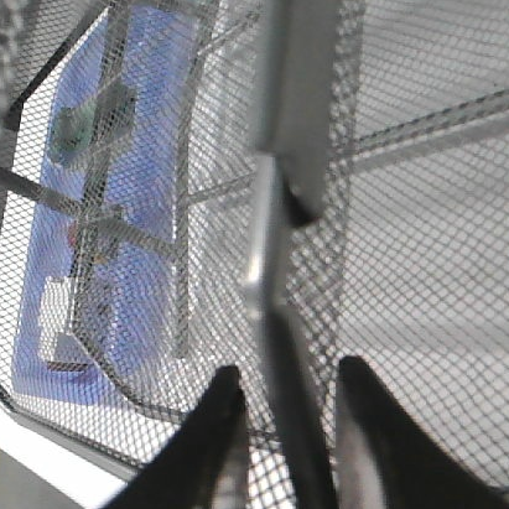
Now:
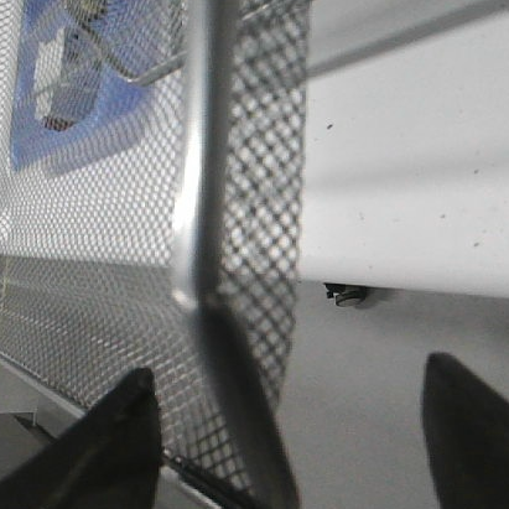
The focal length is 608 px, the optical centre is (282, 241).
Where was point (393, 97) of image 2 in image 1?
out of view
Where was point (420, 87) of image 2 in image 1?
out of view
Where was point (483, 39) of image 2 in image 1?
out of view
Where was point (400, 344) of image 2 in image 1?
hidden
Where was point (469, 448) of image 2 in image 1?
on the gripper
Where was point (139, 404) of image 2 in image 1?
on the gripper
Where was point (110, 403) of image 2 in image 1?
on the gripper
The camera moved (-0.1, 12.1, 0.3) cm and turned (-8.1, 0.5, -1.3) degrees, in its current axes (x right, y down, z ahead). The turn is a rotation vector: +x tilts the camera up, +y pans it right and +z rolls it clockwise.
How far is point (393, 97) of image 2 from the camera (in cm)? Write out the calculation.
Match in image 1: out of view, so can't triangulate
Estimated depth: about 22.4 cm
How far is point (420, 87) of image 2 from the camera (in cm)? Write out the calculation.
Match in image 1: out of view, so can't triangulate
Estimated depth: about 21.4 cm
